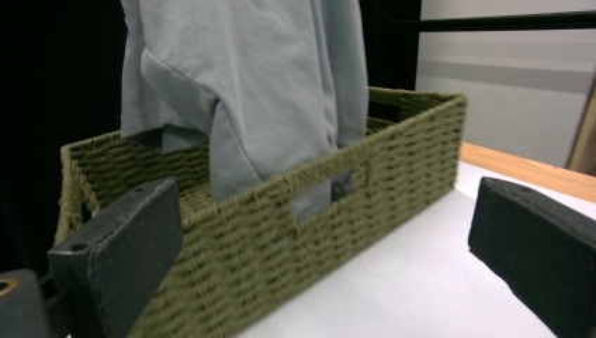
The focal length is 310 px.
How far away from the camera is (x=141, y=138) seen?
10.06 inches

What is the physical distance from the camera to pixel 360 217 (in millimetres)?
286

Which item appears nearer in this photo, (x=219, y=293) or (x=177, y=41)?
(x=177, y=41)

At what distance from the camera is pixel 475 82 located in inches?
53.23

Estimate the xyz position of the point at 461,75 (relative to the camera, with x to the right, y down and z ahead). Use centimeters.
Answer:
(75.1, -42.6, 138.9)

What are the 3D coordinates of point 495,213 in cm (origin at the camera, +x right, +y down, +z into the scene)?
(5.6, 1.3, 8.5)

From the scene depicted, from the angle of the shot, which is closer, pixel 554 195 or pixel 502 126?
pixel 554 195

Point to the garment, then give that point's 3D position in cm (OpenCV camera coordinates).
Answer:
(246,85), at (-3.5, -5.8, 21.3)

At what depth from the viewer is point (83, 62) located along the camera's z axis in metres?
0.771

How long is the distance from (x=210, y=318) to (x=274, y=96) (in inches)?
6.71

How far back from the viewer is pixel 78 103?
777 millimetres

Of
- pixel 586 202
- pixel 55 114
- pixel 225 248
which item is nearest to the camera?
pixel 225 248

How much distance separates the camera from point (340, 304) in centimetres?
25.9

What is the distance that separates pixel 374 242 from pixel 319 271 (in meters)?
0.072

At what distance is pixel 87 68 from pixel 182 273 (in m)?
0.811

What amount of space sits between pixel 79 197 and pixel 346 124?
24.7cm

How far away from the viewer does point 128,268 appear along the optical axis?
0.223ft

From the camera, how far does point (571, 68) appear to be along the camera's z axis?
1.088m
